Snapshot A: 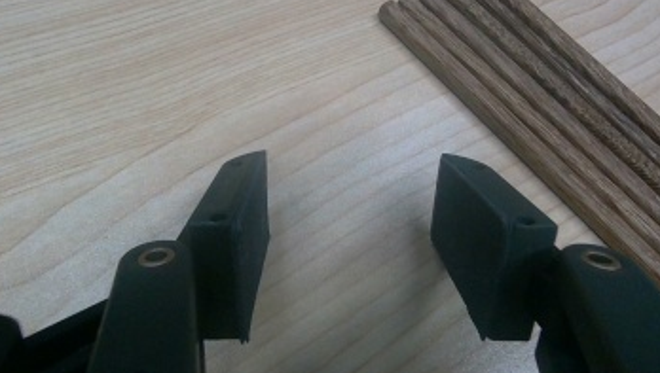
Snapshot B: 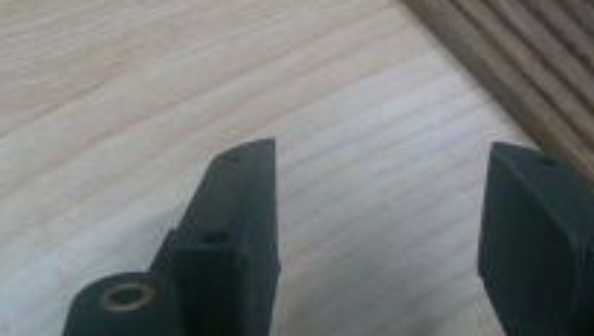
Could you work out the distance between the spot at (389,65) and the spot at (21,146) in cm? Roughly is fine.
I get 8 cm.
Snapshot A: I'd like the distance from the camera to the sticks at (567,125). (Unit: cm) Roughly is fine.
13 cm.
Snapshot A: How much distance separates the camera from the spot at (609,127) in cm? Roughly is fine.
Estimated at 13 cm.
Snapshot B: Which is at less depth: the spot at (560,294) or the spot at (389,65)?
Closer: the spot at (560,294)
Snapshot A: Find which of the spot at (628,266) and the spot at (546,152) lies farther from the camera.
The spot at (546,152).
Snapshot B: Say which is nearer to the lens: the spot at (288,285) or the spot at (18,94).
Going with the spot at (288,285).
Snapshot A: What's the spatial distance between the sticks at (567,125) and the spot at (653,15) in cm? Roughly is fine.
roughly 7 cm
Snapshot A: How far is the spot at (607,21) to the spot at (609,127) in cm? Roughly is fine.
I'd say 5 cm.
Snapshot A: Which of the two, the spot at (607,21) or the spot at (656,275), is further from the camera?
It would be the spot at (607,21).
